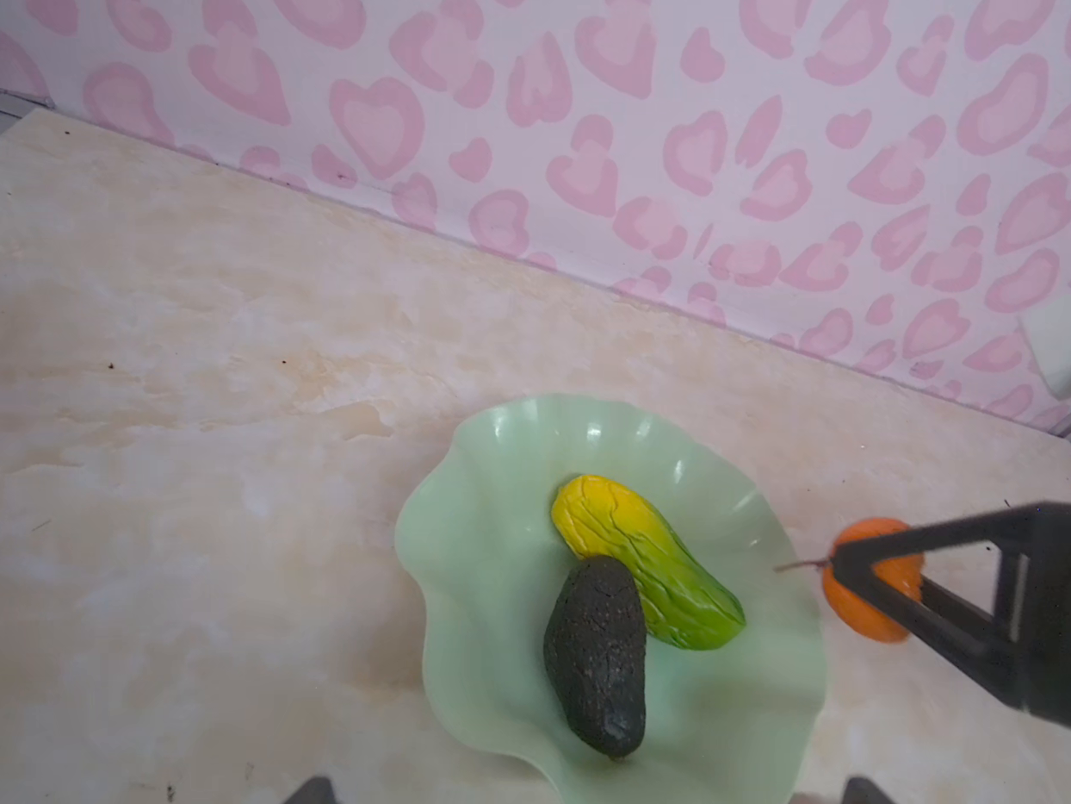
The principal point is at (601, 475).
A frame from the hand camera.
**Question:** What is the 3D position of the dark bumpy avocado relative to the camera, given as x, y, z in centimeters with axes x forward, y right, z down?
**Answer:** (27.4, 0.5, 6.5)

